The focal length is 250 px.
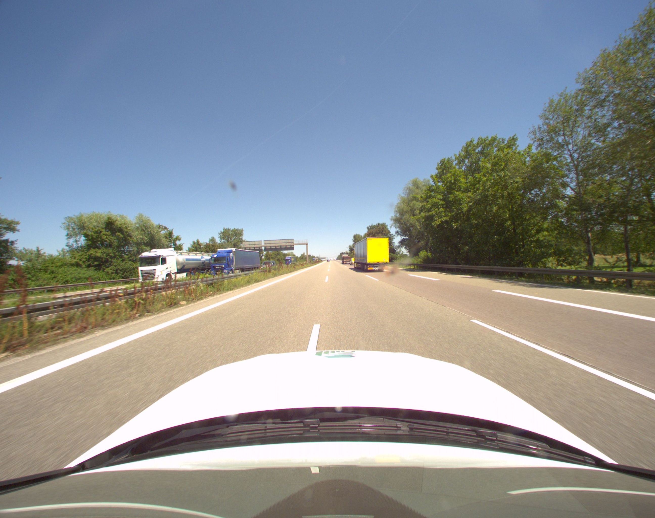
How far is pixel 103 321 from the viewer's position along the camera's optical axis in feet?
22.1

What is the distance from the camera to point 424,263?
31559 millimetres

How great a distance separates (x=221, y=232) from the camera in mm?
76629

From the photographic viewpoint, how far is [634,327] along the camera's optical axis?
4.99 m

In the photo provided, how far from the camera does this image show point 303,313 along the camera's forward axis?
23.5 ft

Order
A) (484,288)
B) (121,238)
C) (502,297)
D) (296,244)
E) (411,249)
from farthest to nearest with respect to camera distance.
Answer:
(296,244)
(411,249)
(121,238)
(484,288)
(502,297)

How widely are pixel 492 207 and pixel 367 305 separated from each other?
16392 mm

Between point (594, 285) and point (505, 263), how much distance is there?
7.55 m

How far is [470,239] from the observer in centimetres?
2441

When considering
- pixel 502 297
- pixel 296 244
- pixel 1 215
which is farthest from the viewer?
pixel 296 244

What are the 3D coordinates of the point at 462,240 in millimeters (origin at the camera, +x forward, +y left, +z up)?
(25904, -13727, 1788)

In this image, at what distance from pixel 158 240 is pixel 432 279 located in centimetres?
4262

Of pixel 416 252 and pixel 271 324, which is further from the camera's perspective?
pixel 416 252

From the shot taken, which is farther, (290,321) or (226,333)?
(290,321)

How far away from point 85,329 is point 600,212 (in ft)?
67.0

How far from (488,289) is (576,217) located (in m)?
9.03

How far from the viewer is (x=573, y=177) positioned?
1331 cm

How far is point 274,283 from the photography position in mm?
17002

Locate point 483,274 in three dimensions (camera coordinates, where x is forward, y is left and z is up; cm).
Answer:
(2069, -1277, -141)

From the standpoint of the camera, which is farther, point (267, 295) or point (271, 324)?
point (267, 295)

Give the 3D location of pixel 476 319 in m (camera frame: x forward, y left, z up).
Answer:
(5.87, -3.47, -1.47)

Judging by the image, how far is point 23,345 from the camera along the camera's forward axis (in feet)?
15.9

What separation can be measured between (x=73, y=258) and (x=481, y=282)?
47.3 metres
